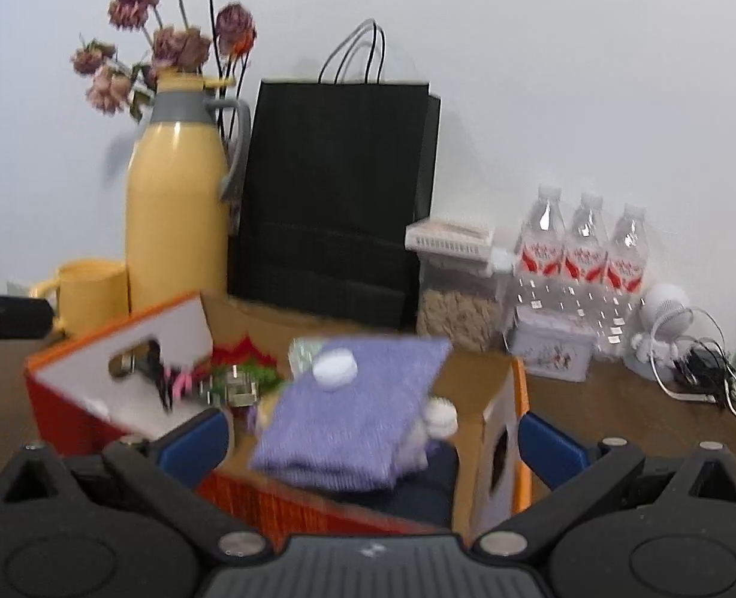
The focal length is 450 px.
**Distance from camera: which is greater, point <418, 302> or the white cap located at <335, 369>?**
Point <418, 302>.

**Which has the larger depth value, point <525, 209> or point <491, 284>?**
Point <525, 209>.

**Find the purple cloth and give the pixel.**
<357, 415>

